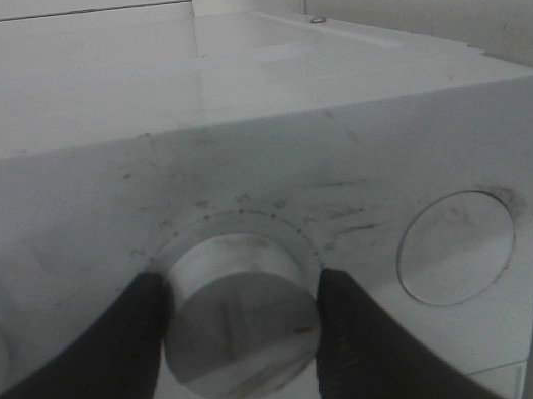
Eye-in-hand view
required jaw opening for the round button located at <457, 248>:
3.6 centimeters.
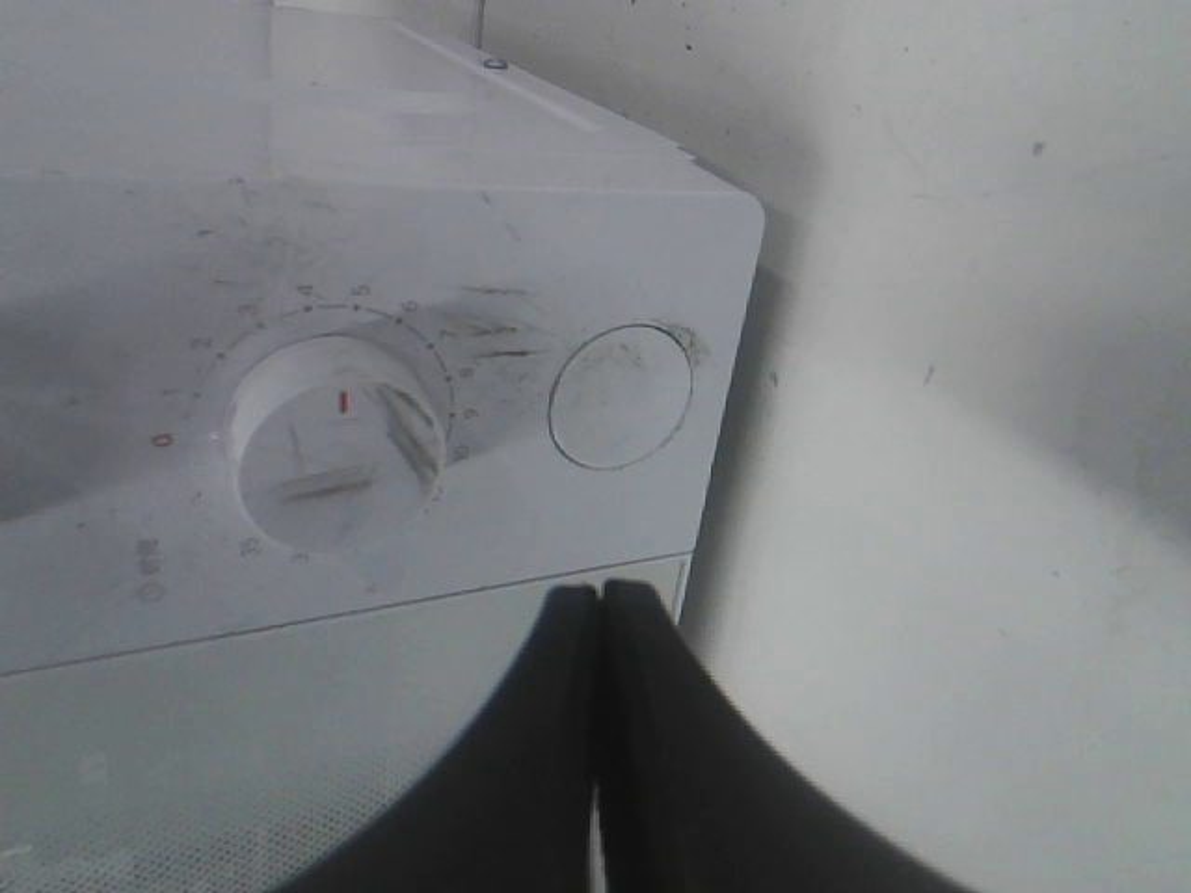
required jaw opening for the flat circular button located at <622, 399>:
3.5 centimeters.
